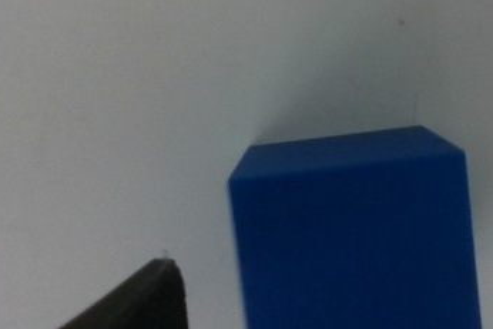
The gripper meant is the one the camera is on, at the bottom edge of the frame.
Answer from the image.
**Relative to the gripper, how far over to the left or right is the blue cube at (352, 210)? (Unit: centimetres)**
Left: 0.5 cm.

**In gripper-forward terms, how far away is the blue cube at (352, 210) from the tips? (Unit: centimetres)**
Approx. 1.0 cm.

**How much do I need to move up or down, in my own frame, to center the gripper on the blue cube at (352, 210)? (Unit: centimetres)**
Up: 1.7 cm.

